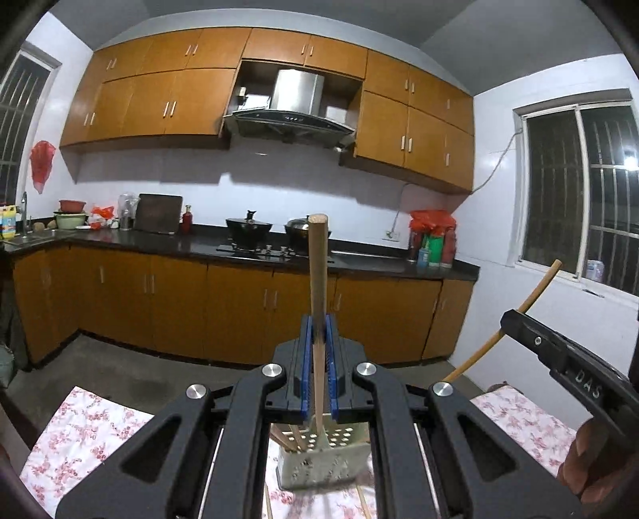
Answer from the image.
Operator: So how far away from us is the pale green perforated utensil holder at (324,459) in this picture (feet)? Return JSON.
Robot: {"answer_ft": 0.8}
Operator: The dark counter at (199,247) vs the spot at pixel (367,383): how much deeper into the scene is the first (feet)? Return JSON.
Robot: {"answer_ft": 4.4}
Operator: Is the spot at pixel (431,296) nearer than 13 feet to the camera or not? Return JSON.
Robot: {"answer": true}
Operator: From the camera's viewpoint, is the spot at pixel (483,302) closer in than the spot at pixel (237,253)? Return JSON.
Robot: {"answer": false}
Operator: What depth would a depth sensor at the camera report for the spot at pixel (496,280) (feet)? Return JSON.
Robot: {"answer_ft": 4.9}
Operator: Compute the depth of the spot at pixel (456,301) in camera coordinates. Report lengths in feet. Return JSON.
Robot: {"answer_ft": 5.6}
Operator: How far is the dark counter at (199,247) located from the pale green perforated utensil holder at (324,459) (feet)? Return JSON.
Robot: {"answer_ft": 4.6}
